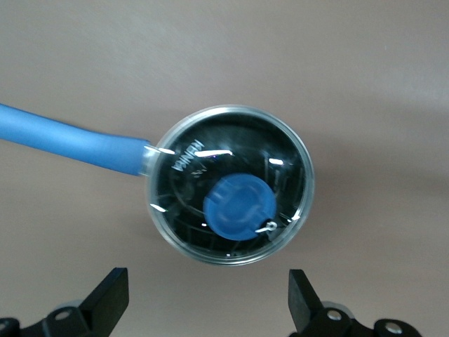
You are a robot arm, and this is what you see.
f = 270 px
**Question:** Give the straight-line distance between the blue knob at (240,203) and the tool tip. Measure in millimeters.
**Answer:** 75

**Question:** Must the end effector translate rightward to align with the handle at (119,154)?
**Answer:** No.

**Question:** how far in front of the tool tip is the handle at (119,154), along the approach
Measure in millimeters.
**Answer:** 106

